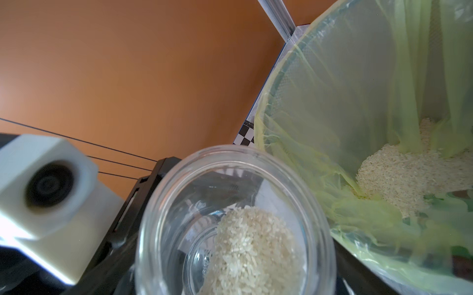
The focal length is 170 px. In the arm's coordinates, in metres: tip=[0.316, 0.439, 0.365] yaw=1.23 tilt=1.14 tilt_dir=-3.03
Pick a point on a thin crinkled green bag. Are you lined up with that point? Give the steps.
Thin crinkled green bag: pixel (377, 69)
Where the gripper would land if lowered straight down: (232, 238)
Gap right in the picture: about 0.108 m
Gap up in the picture: about 0.184 m
Picture right, in the arm's axes = (cos(yaw), sin(yaw)) = (cos(1.23), sin(1.23)) = (0.334, 0.942)
Picture up, in the arm's axes = (-sin(yaw), cos(yaw)) = (-0.942, 0.334)
Move = gap right * picture right + gap up * picture up = 0.108 * (0.334, 0.942) + 0.184 * (-0.942, 0.334) = (-0.137, 0.163) m
New position = tip + move = (0.316, 0.439) + (-0.137, 0.163) = (0.179, 0.602) m
Length of the move = sqrt((-0.137)^2 + 0.163^2) = 0.213 m
Lined up (within 0.02 m)? 0.213 >= 0.02, so no
